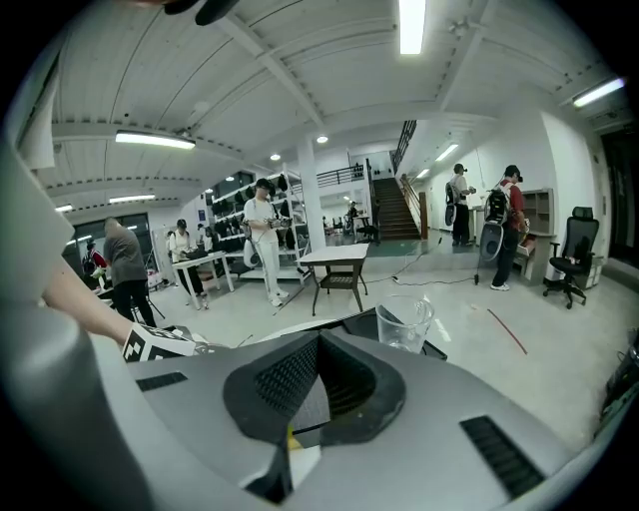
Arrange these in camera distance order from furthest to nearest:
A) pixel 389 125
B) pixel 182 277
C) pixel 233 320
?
pixel 389 125, pixel 182 277, pixel 233 320

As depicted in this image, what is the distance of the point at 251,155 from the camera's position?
2.62m

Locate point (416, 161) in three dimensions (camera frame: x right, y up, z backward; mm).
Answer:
(2914, 2907, -3724)

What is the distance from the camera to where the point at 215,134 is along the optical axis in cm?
177.4

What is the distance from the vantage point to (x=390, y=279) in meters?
2.15

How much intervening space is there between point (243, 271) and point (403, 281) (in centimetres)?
299.3

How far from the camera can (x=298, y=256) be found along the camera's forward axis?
231.3 cm

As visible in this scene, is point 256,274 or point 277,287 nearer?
point 277,287

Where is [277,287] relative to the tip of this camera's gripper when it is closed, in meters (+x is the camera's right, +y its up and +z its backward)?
(-0.619, -0.398, -1.935)

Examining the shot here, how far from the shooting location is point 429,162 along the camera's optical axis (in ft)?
12.09

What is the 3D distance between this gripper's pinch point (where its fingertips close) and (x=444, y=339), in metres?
1.44

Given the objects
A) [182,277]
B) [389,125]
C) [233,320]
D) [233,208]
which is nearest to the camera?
[233,320]

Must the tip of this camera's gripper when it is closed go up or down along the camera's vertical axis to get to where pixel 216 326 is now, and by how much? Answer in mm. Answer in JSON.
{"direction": "down", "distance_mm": 790}

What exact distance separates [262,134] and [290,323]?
311.5 cm

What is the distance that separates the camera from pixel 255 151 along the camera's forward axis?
2571mm

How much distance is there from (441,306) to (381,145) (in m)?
6.76

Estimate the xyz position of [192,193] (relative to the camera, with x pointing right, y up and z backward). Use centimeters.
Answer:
(-371.0, 180.1, -334.9)

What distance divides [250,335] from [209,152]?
2981mm

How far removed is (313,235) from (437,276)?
2.13 metres

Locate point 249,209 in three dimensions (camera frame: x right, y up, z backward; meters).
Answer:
(-0.893, 0.576, -1.706)

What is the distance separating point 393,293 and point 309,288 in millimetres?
1213

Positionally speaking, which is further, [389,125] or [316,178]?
[389,125]

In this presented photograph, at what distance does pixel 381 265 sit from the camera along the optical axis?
2.45 metres

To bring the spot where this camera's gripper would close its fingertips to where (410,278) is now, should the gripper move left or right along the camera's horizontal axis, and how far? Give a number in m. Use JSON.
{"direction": "right", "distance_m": 1.338}

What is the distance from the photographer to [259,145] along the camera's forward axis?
8.231 ft

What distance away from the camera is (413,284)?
1868 millimetres
